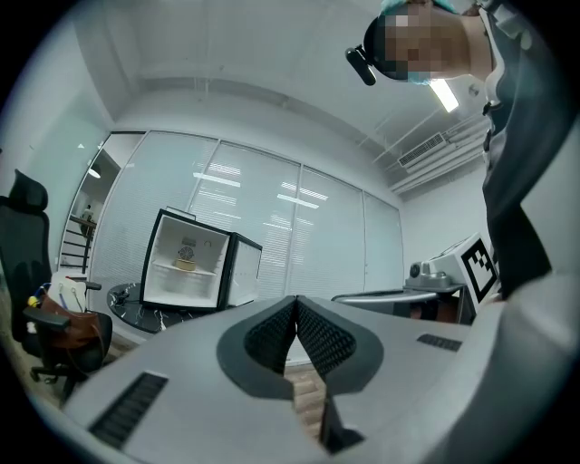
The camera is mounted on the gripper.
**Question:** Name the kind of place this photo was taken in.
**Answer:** It is an indoor, office-like room with white walls and large glass panels.

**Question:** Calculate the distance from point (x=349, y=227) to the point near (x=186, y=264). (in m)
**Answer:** Straight-line distance, point (x=349, y=227) to the point near (x=186, y=264): 1.80 m.

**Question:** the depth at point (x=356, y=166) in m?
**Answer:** Point (x=356, y=166) is at a depth of 2.11 m.

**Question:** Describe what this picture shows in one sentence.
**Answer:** A fisheye view past a gripper's dark textured fingers shows an office-like room with an open black-and-white box on a dark table, a black chair holding a brown bag-like item, and a person leaning in at the right.

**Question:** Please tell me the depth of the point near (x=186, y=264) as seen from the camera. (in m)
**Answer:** From the lens, the point near (x=186, y=264) is about 0.60 m away.

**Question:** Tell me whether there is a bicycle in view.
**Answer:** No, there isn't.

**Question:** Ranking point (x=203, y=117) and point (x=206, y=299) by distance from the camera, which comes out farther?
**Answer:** In terms of distance to the camera, between point (x=203, y=117) and point (x=206, y=299) the larger belongs to point (x=203, y=117).

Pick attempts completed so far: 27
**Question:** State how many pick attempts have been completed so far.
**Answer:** 27 pick attempts

